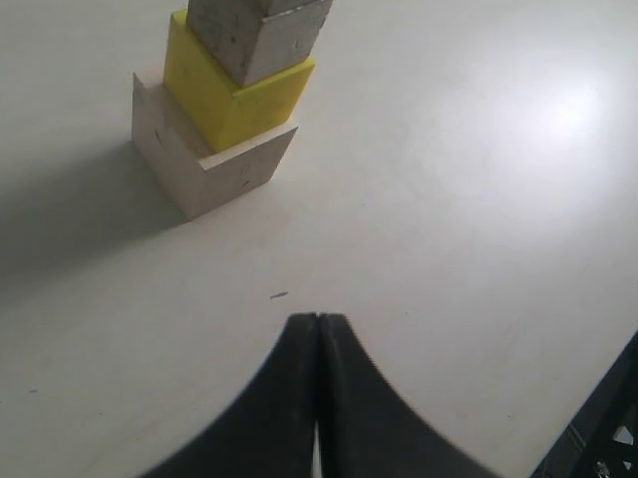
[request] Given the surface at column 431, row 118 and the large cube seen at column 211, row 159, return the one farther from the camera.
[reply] The surface at column 431, row 118 lies farther out.
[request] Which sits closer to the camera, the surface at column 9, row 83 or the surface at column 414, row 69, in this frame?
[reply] That would be the surface at column 9, row 83.
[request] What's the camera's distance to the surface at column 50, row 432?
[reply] I'd say 11.7 inches.
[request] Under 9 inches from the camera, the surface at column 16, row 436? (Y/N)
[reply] N
